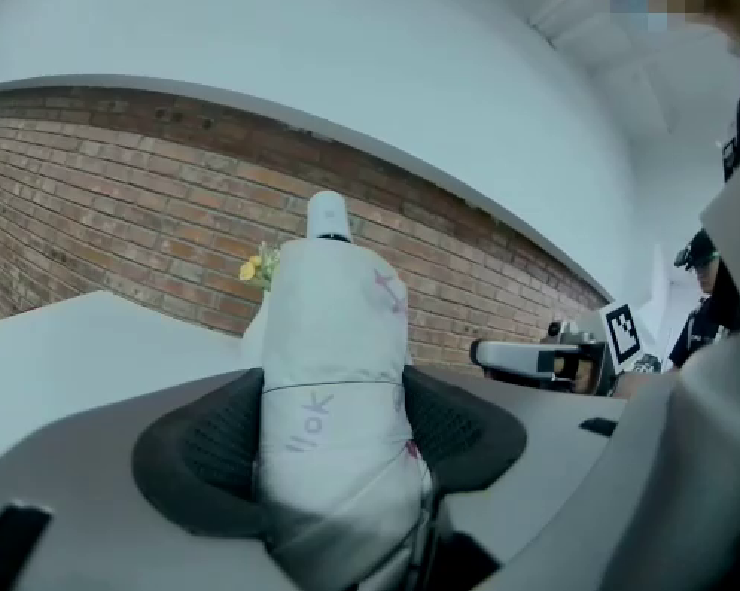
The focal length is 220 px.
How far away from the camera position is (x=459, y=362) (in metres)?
0.96

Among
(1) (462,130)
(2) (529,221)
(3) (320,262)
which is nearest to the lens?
(3) (320,262)

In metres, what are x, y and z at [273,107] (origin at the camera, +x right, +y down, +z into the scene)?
(-0.236, -0.486, 0.423)

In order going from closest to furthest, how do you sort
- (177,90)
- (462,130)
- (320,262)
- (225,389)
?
(225,389), (320,262), (177,90), (462,130)

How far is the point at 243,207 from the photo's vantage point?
1.804 ft

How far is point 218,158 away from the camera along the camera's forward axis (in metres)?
0.49

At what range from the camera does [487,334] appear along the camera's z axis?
984mm

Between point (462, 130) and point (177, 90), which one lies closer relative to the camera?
point (177, 90)

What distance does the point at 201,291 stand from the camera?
557 mm

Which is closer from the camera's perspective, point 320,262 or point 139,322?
point 320,262

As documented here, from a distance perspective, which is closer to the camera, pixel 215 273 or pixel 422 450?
pixel 422 450

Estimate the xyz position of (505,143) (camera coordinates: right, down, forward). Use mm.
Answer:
(516, -521, 663)

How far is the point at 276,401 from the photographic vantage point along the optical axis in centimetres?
7.6

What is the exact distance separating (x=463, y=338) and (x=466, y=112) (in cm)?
84.3

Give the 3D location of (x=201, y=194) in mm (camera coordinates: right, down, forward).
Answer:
(-485, -287, 496)

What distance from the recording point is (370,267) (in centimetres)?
9.8

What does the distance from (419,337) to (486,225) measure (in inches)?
20.50

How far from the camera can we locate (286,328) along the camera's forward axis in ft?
0.27

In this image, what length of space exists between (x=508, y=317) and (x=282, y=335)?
1.16 m

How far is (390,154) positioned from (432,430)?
673 millimetres

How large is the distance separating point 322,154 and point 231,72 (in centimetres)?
35.4

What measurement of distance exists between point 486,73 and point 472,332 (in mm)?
1035

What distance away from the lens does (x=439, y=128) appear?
0.56 meters
